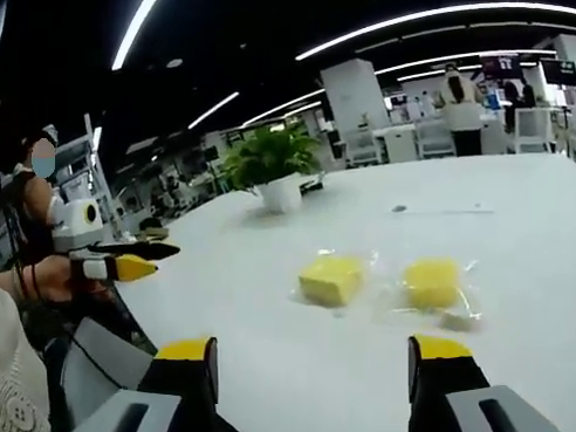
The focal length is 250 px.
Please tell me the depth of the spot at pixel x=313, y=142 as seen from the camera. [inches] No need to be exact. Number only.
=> 35
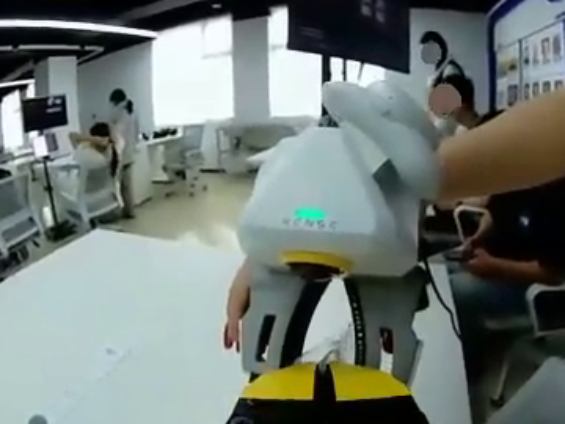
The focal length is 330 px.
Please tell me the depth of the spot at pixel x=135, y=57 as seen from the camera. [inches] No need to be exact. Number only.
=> 206
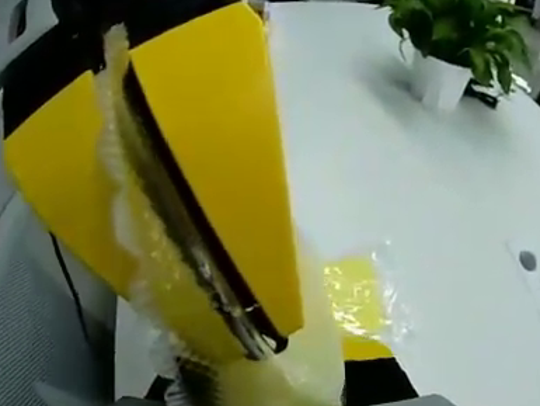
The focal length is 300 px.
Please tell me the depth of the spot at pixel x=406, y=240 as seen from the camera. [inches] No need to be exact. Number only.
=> 15
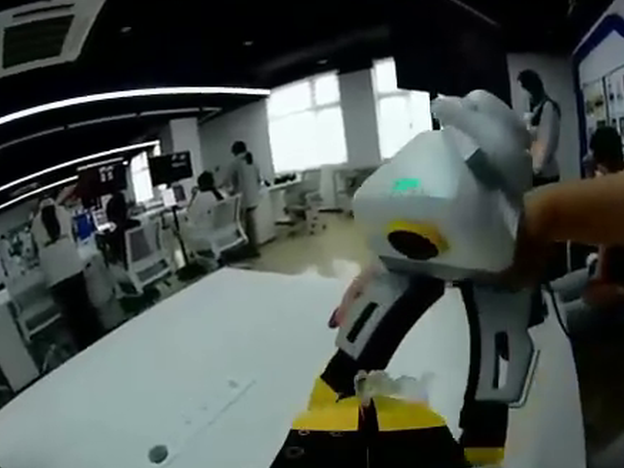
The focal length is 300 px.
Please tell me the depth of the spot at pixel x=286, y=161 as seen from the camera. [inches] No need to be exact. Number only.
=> 227
